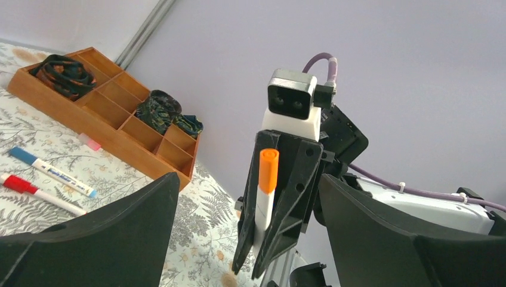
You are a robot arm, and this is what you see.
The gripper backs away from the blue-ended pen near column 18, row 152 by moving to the right.
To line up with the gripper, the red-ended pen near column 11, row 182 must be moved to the right in this image.
